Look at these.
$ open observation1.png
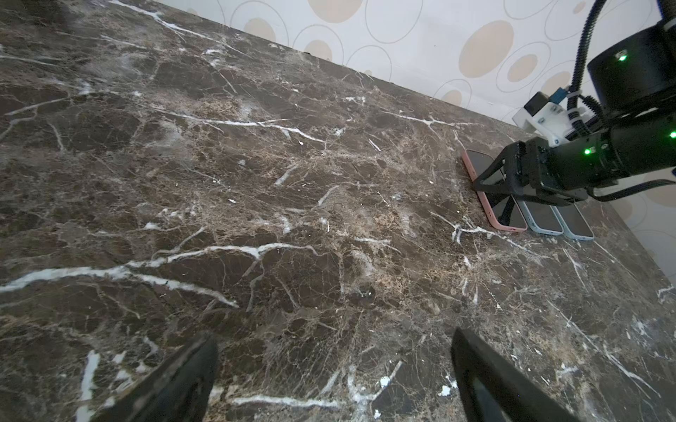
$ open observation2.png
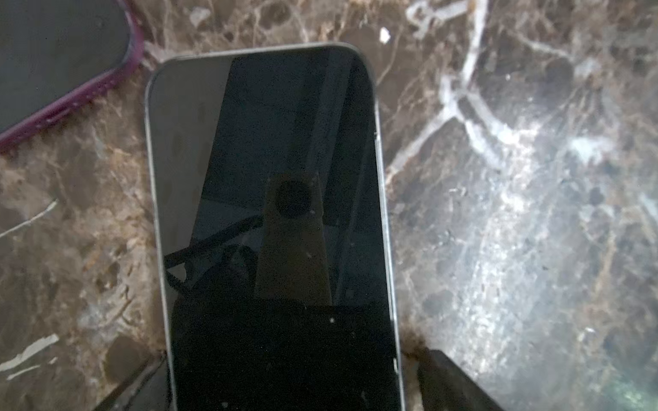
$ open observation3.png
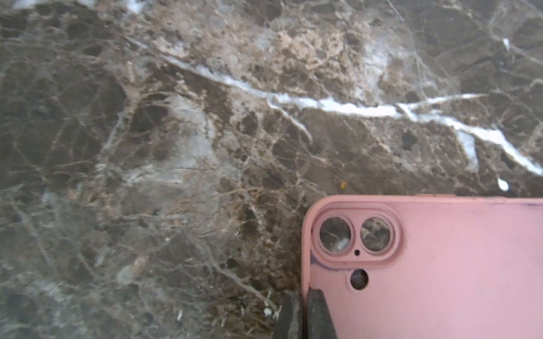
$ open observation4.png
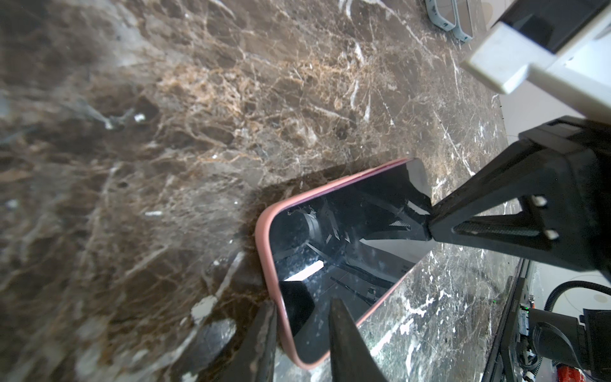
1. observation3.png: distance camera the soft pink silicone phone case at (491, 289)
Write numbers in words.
One hundred millimetres.
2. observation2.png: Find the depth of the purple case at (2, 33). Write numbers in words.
Seventy-six millimetres.
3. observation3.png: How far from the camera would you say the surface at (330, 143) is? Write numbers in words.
One hundred eleven millimetres.
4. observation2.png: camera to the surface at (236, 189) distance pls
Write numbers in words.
Eighty-seven millimetres.
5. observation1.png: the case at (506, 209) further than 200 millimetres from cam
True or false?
True.
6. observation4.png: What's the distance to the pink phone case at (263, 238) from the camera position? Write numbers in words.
Eighty-nine millimetres.
